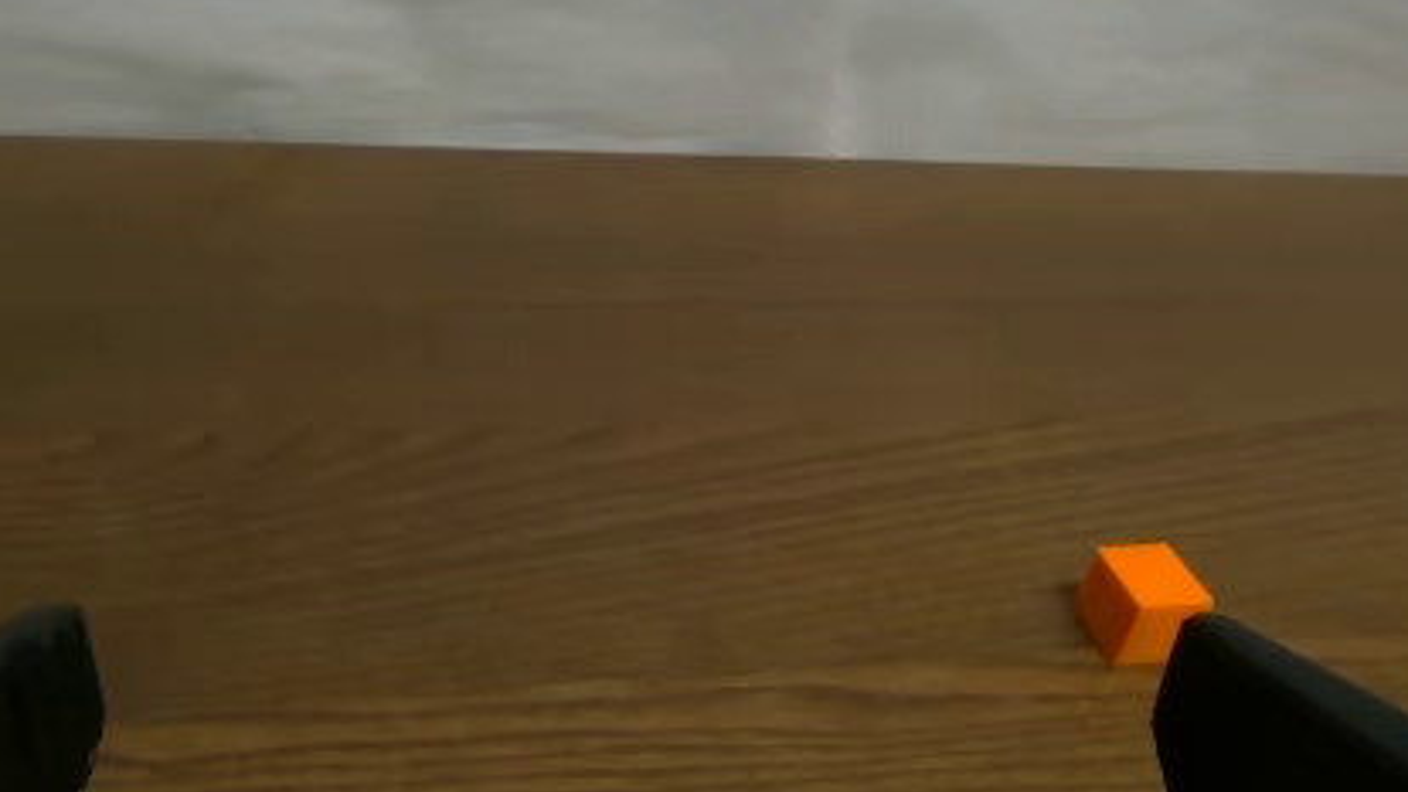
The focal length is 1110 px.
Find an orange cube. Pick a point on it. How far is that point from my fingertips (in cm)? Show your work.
Where the fingertips would meet: at (618, 682), depth: about 9.6 cm
Orange cube: at (1141, 589), depth: about 33.6 cm
Forward = object depth - fingertip depth = 33.6 - 9.6 = 24.0 cm
Right of the fingertips: about 16.1 cm
Down from the fingertips: about 6.1 cm
Straight-line distance = sqrt(forward^2 + right^2 + down^2) = sqrt(24.0^2 + 16.1^2 + 6.1^2) = 29.5 cm
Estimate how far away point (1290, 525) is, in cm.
41.2
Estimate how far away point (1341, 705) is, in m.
0.075
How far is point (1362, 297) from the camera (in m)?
0.590
